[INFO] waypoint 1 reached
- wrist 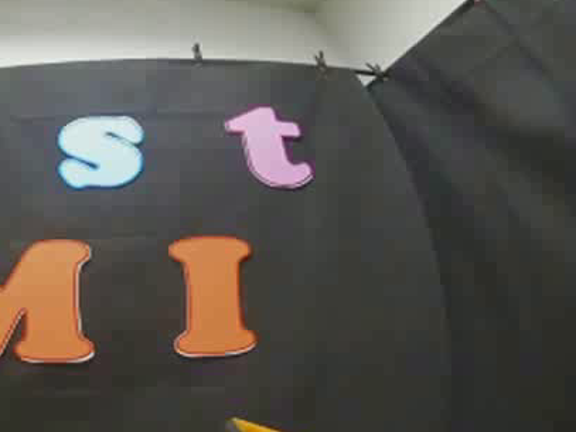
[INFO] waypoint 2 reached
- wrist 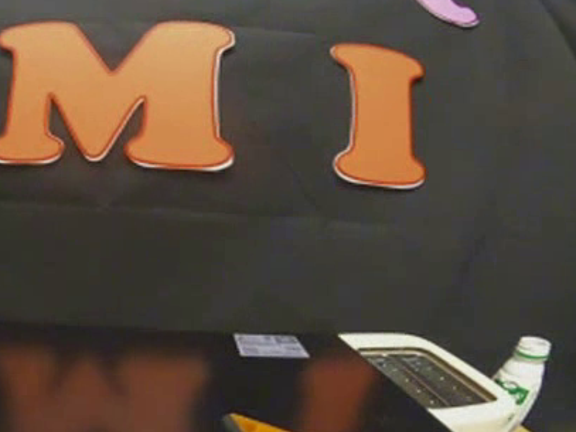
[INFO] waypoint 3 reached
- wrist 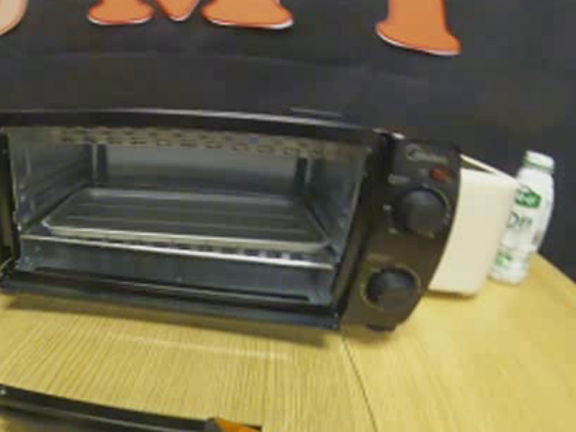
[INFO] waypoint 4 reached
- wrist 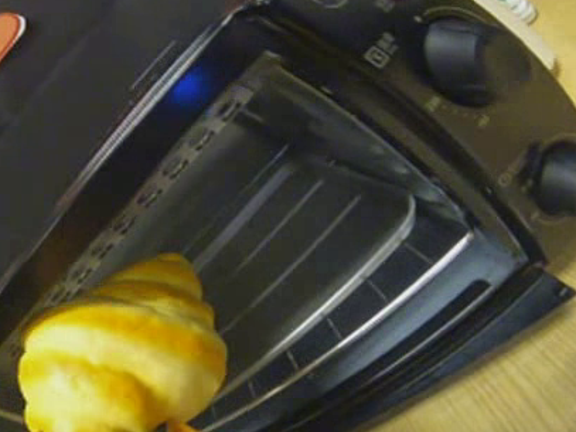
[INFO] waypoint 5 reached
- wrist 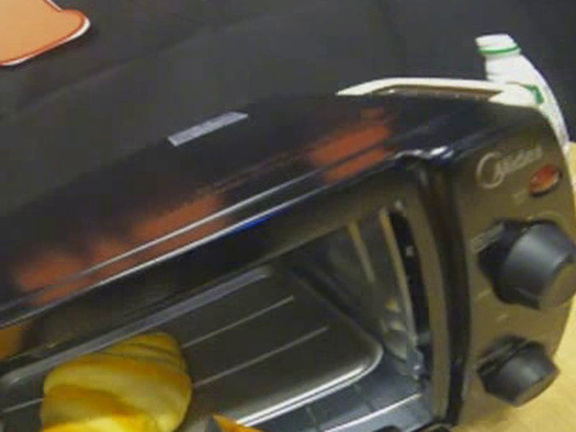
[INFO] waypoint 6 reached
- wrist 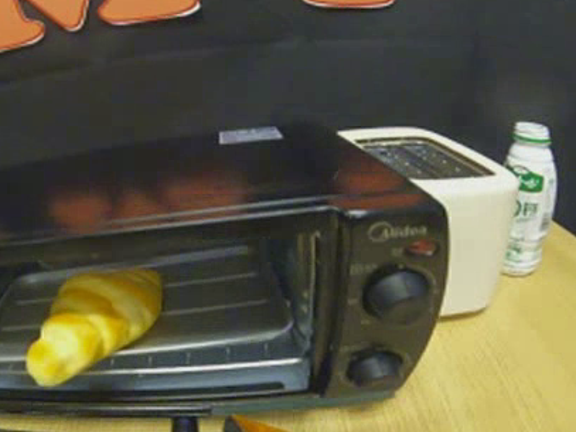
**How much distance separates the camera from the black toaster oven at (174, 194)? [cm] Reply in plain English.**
The black toaster oven at (174, 194) sits about 26.3 cm away.

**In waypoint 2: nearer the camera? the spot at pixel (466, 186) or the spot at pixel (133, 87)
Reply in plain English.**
Pretty sure it's the spot at pixel (133, 87).

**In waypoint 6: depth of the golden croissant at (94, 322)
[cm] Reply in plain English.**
26.4 cm, roughly.

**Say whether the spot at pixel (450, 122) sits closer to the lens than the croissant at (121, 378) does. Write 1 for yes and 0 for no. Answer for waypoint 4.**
0

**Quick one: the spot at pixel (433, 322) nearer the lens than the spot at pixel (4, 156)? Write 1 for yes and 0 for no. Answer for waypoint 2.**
0

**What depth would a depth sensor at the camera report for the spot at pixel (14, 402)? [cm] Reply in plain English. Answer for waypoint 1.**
Its depth is about 73.0 cm.

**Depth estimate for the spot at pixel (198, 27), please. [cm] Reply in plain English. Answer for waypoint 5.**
Its depth is about 64.8 cm.

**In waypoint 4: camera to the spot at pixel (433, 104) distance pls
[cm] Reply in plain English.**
Looks like 14.9 cm.

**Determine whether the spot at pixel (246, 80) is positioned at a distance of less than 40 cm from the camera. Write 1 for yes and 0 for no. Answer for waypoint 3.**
0

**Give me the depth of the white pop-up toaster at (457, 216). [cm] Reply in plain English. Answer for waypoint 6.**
Approximately 35.8 cm.

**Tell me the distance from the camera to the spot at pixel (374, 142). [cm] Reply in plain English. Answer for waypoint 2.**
It's roughly 77.1 cm from the lens.

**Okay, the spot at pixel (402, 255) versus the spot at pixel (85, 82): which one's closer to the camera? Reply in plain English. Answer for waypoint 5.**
The closer one is the spot at pixel (402, 255).

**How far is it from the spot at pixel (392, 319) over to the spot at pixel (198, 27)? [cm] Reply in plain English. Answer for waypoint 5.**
Around 61.6 cm, point to point.

